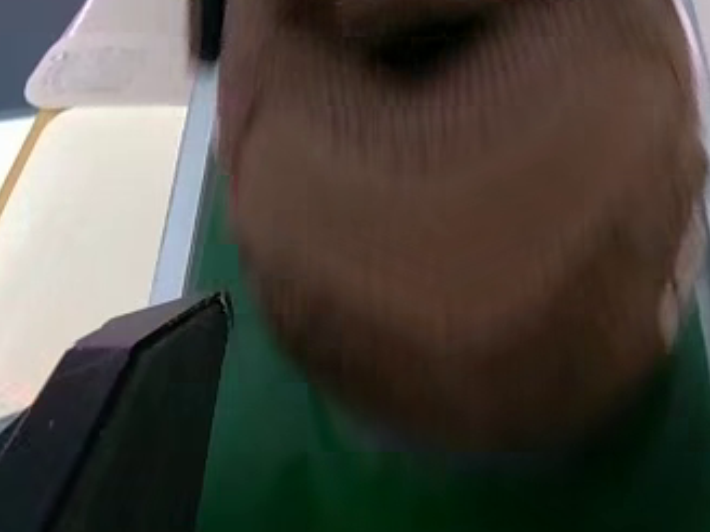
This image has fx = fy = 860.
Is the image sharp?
No, it's quite blurry

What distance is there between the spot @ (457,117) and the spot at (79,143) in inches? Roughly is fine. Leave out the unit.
7

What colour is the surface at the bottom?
Dark green

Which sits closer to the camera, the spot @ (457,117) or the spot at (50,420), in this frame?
spot at (50,420)

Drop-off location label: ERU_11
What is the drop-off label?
ERU_11

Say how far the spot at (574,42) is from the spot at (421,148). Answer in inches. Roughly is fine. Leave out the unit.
1

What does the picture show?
A large, blurry brown object fills much of the view above a dark green surface, with a black angular part at the lower left and pale panels behind it.

